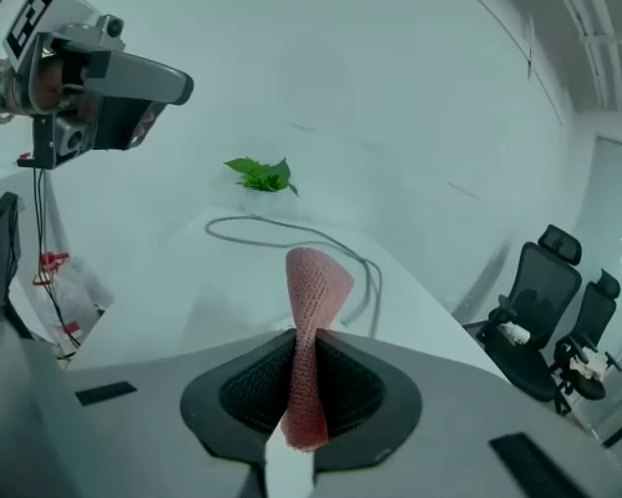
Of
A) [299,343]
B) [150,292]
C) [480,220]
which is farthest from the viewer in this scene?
[480,220]

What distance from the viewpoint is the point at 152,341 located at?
6.83 inches

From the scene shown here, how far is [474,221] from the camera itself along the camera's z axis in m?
0.867

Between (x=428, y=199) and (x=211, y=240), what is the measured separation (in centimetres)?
85.0

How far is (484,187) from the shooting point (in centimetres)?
77.5

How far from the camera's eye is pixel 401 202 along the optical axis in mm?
731

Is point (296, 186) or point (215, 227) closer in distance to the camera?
point (215, 227)

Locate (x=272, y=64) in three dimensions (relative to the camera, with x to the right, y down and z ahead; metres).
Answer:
(-0.123, -0.568, 0.429)

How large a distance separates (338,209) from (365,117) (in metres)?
0.344

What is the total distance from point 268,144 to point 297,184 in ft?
0.538

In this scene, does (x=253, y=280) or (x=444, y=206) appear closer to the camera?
(x=253, y=280)

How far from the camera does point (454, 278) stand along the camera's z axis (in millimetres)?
1060

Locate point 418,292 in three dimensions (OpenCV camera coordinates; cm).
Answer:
(26.2, 11.0, 42.3)

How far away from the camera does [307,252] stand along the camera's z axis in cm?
12.8

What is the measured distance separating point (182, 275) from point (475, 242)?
1405mm

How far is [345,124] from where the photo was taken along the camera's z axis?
0.556 meters

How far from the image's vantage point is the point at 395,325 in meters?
0.308
